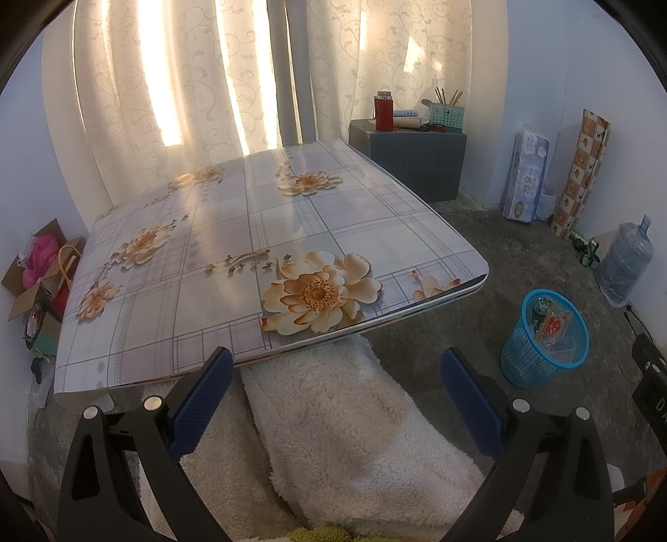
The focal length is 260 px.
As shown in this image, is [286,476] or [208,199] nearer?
[286,476]

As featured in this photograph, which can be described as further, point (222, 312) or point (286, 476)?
point (222, 312)

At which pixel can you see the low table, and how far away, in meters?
[267, 234], 0.313 meters

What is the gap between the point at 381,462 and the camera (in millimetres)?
139

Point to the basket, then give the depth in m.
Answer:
(544, 355), 0.396 m

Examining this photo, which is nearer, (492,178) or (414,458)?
(414,458)

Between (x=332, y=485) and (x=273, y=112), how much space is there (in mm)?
1244

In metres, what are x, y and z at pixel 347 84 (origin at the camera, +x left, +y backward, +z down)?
(-0.067, -0.908, -0.880)

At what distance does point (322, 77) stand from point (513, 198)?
1.063m

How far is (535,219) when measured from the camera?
108.7 centimetres

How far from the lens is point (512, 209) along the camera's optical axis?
3.419ft

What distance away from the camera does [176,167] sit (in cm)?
93.7

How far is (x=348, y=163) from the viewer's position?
46.7 cm

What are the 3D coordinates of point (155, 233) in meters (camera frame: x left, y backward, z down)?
(0.296, -0.349, -0.078)

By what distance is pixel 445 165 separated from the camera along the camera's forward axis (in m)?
1.054

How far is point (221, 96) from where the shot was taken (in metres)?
0.786

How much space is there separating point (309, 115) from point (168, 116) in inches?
24.90

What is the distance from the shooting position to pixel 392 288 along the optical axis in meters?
0.238

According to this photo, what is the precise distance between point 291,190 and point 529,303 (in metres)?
0.608
